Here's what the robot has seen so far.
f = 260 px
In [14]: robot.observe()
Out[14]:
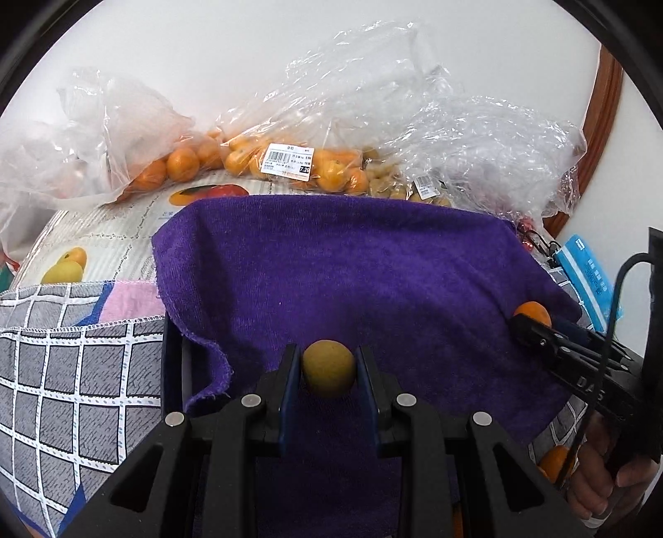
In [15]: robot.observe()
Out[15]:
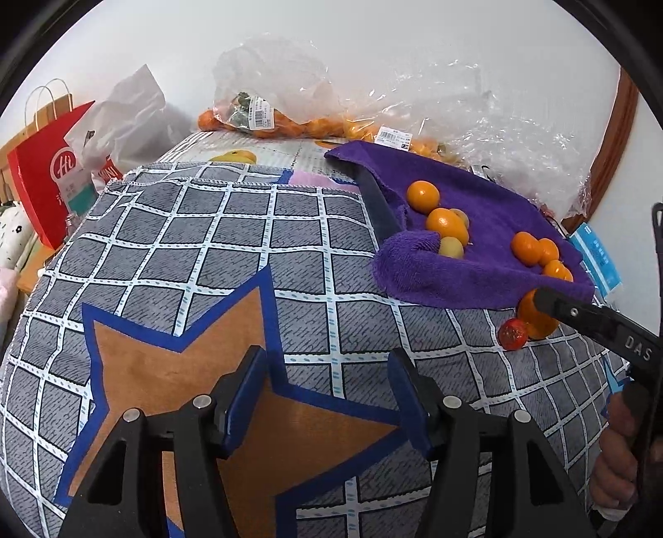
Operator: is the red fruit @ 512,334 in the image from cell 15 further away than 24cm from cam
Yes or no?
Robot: No
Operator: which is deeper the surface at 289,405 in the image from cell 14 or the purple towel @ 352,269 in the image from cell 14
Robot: purple towel @ 352,269 in the image from cell 14
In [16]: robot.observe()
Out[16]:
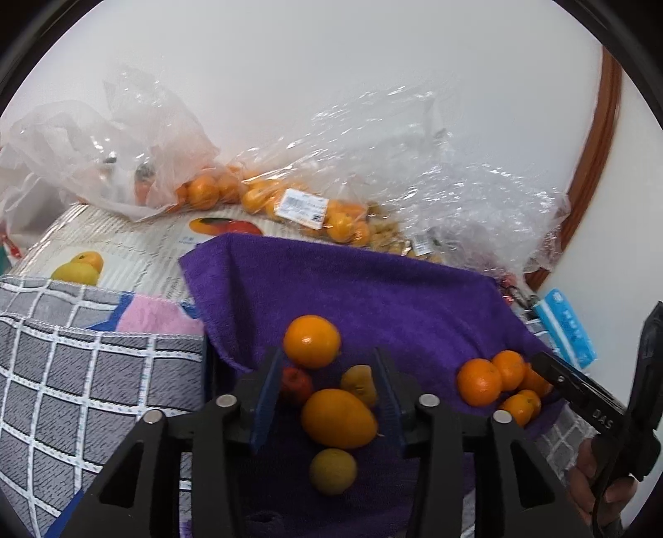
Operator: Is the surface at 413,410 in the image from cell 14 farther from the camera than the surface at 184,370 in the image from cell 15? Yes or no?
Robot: No
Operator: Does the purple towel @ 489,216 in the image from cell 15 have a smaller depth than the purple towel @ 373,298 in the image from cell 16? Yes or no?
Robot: No
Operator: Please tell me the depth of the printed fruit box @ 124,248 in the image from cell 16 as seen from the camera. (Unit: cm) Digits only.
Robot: 17.9
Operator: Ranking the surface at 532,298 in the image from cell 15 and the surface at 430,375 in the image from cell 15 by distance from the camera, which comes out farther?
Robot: surface at 532,298 in the image from cell 15
